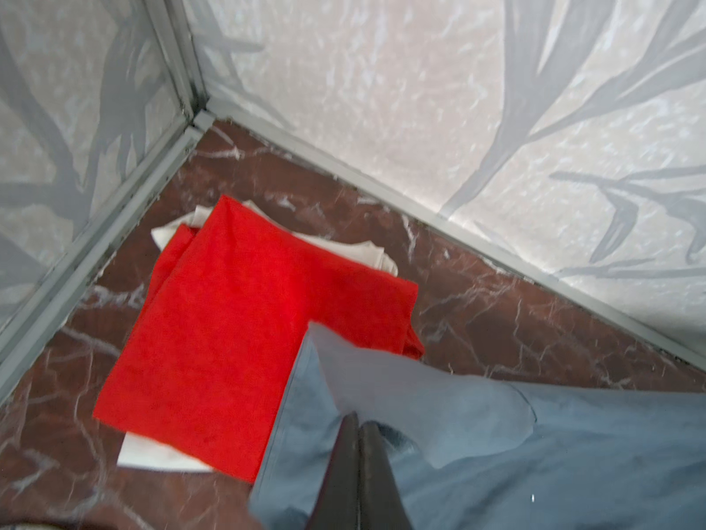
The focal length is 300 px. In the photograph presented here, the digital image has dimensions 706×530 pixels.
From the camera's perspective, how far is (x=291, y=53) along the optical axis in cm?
32.2

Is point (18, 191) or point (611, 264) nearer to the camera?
point (18, 191)

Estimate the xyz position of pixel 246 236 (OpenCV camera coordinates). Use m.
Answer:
(-0.108, -0.027, 0.303)

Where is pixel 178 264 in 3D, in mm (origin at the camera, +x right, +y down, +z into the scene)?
(-162, -1, 279)

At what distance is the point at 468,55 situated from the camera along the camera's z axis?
26.0 cm

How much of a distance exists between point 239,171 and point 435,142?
244mm

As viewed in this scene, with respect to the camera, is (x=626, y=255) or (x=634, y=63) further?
(x=626, y=255)

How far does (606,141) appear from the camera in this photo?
27.6cm

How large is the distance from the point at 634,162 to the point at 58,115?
55.3 cm

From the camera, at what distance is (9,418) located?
0.26 metres

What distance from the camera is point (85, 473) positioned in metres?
0.26

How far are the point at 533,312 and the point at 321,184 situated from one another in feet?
1.12

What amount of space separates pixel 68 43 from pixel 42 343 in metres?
0.26

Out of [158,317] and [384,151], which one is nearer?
[158,317]

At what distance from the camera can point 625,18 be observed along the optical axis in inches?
8.01

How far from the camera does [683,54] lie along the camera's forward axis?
0.681 ft

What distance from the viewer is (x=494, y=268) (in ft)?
1.39
